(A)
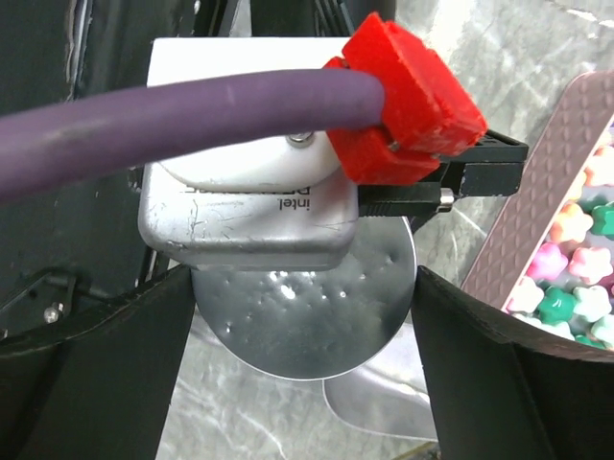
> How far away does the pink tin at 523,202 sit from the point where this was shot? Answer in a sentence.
The depth of the pink tin at 523,202 is 8.5 in.
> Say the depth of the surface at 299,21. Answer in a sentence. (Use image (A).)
The z-distance from the camera to the surface at 299,21 is 4.9 in.
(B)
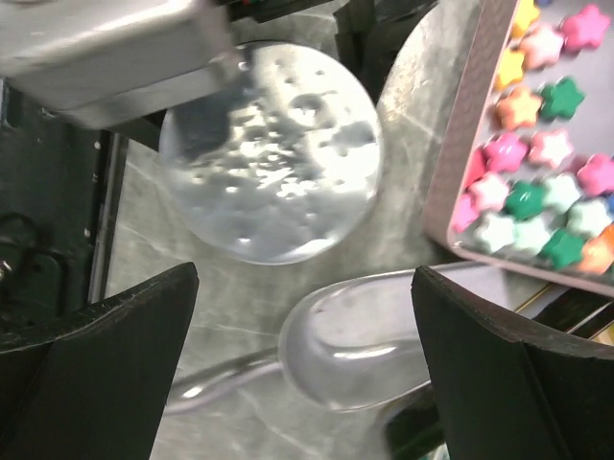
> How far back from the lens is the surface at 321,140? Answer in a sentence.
Seen from the camera, the surface at 321,140 lies at a depth of 5.5 in.
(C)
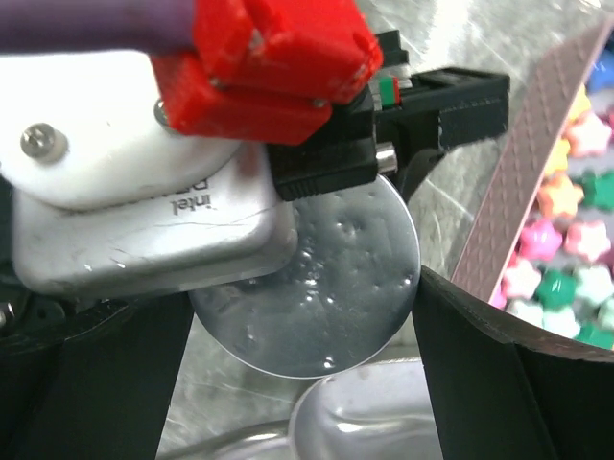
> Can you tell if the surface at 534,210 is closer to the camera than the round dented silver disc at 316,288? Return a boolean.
false
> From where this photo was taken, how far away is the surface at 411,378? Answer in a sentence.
The surface at 411,378 appears at a camera distance of 9.5 in.
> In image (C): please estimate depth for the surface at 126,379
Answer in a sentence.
The distance between the lens and the surface at 126,379 is 3.7 in.
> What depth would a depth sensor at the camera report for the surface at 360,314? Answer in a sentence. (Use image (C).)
From where the picture was taken, the surface at 360,314 is about 5.2 in away.
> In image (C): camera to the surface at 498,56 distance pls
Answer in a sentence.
The distance from the camera to the surface at 498,56 is 8.4 in.
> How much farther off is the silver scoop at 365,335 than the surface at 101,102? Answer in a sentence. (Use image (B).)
Along the optical axis, the silver scoop at 365,335 is offset behind the surface at 101,102 by 7.1 in.
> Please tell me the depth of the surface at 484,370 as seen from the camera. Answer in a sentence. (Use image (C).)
From the lens, the surface at 484,370 is about 3.2 in away.
